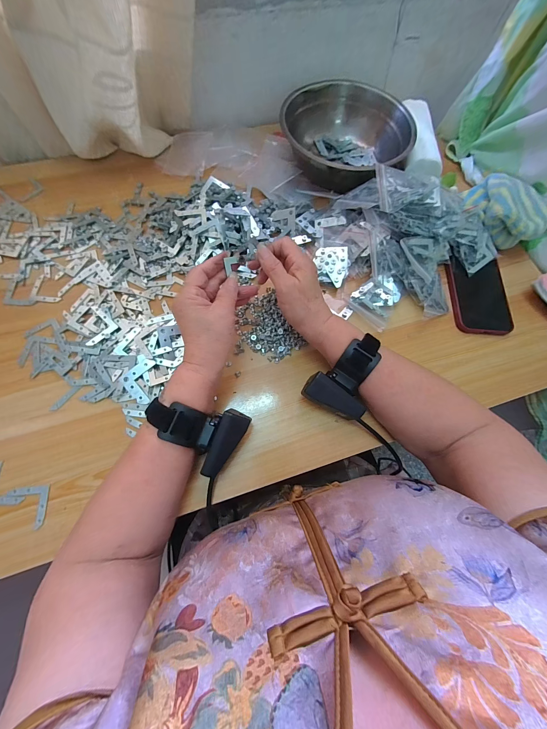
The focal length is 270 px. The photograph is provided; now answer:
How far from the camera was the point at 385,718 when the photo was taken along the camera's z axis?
0.356 ft

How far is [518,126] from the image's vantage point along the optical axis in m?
0.39

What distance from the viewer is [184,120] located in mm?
475

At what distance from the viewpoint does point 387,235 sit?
0.38 m

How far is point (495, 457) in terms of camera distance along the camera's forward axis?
238 mm

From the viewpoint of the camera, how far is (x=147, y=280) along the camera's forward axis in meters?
0.39

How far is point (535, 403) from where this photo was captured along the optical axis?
0.48 m

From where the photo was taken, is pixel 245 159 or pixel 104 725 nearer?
pixel 104 725

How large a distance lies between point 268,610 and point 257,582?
0.65 inches

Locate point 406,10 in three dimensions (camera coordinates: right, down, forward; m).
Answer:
(0.218, -0.578, 0.435)

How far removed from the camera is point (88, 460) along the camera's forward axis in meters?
0.31

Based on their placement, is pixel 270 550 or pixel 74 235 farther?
pixel 74 235

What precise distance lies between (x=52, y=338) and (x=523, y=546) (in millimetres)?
495

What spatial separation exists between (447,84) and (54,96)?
0.72 m

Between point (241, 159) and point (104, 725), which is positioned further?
point (241, 159)

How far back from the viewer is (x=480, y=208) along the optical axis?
41.5 cm

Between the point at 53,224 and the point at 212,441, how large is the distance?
17.23 inches

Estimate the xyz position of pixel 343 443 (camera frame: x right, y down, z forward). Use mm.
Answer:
(85, 96, 322)

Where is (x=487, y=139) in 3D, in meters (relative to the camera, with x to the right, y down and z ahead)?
(0.350, -0.368, 0.436)

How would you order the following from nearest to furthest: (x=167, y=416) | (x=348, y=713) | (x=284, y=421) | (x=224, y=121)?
(x=348, y=713) < (x=167, y=416) < (x=284, y=421) < (x=224, y=121)

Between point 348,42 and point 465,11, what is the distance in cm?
21.8

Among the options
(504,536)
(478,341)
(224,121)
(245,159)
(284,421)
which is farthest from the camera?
(224,121)

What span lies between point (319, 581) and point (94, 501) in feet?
0.65
